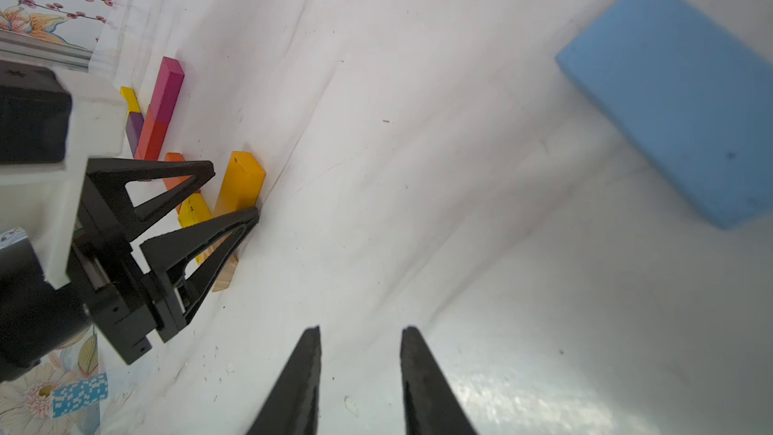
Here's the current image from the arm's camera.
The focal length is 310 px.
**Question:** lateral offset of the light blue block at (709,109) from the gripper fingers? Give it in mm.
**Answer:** 88 mm right

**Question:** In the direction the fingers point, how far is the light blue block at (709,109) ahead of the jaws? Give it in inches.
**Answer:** 0.6 in

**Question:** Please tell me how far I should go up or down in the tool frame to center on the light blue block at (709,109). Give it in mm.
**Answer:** 66 mm up

